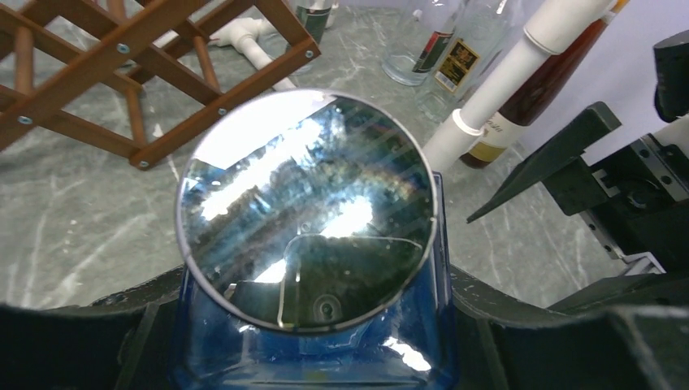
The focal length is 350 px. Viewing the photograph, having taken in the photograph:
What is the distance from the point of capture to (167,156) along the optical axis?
0.401 meters

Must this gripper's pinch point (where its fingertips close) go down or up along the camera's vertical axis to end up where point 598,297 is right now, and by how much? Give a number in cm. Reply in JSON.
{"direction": "down", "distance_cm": 5.3}

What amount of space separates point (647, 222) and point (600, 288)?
5.9 cm

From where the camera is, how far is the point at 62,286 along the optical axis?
297 millimetres

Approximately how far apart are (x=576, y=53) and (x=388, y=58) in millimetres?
312

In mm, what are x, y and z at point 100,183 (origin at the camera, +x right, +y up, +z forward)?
(-250, 14, 357)

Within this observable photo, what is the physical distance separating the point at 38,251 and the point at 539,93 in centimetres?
58.1

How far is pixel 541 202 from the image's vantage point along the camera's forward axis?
0.588 metres

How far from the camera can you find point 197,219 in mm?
76

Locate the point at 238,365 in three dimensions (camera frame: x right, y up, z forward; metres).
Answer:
(-0.024, -0.038, 0.080)

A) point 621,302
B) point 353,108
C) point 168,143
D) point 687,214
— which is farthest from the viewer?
point 168,143

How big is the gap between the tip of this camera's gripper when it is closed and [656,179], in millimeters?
224

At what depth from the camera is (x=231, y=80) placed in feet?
1.655

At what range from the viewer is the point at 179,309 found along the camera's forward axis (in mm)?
76

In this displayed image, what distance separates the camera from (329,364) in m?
0.080

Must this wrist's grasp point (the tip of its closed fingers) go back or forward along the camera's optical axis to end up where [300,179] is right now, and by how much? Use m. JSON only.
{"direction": "back", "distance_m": 0.070}

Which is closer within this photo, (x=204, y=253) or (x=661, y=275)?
(x=204, y=253)

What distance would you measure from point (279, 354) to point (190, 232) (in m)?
0.034

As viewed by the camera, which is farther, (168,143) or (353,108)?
(168,143)

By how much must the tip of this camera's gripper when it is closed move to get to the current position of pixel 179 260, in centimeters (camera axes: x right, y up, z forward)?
(-15.4, -4.4, 19.3)

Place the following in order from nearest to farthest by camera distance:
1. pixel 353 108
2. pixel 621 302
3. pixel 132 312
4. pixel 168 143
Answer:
1. pixel 132 312
2. pixel 353 108
3. pixel 621 302
4. pixel 168 143

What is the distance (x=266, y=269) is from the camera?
7.4cm

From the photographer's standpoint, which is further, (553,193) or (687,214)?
(553,193)

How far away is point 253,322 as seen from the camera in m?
0.071

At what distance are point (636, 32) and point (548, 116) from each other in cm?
17.7

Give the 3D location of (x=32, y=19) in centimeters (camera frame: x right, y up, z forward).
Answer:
(-28.9, 16.5, 32.2)

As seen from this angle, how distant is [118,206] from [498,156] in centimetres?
52.8
